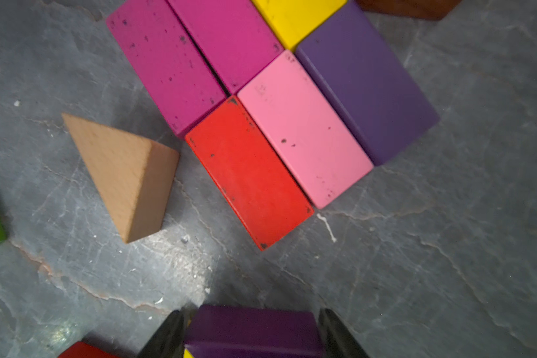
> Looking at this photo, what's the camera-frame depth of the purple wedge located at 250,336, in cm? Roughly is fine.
9 cm from the camera.
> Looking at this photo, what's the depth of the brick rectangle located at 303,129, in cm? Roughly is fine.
9 cm from the camera.
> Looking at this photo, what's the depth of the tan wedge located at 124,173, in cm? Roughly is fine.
9 cm from the camera.
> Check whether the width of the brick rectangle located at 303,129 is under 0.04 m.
Yes
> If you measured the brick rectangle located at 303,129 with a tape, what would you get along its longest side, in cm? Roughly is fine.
Maybe 6 cm.
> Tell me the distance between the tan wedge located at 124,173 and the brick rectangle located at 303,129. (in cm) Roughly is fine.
Approximately 8 cm.
